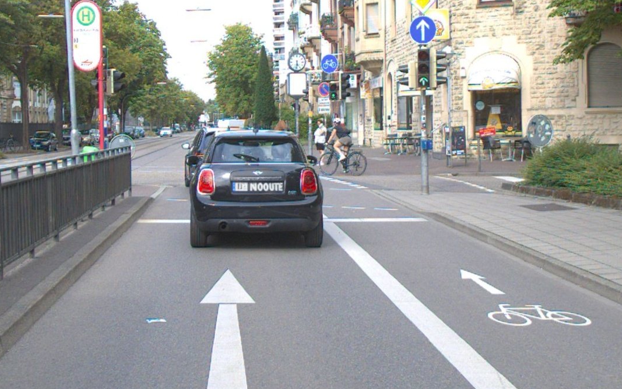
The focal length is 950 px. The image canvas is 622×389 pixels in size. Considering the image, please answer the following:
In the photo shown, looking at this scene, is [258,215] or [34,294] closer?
[34,294]

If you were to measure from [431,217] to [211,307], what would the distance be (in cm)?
820

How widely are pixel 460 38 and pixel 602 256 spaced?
78.8 feet

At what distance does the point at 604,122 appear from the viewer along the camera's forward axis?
3143 cm

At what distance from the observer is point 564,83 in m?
32.0

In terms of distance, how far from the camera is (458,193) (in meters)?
20.2

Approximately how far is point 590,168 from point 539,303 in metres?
9.60

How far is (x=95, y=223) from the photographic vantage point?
42.6 feet

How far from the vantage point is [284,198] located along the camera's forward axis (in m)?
11.3

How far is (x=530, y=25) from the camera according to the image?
3242 cm

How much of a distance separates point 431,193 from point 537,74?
44.4ft

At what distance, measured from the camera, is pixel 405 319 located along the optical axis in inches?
296

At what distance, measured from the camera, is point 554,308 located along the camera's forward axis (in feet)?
26.6

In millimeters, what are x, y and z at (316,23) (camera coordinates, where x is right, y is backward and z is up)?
(471, -74903, 12980)

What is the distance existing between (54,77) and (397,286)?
2786 inches

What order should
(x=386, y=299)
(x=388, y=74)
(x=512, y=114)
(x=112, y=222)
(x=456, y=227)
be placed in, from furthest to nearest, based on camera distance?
(x=388, y=74)
(x=512, y=114)
(x=456, y=227)
(x=112, y=222)
(x=386, y=299)

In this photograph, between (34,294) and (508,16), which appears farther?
(508,16)

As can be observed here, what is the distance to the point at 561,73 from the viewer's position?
105 feet

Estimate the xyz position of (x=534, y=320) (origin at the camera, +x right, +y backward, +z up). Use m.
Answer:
(1.75, -7.60, -0.93)

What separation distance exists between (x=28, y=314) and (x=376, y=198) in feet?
42.9

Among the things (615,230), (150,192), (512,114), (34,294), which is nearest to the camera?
(34,294)

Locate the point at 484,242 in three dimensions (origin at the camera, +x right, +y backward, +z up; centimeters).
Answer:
(223, -1243, -58)

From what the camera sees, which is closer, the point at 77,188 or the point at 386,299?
the point at 386,299
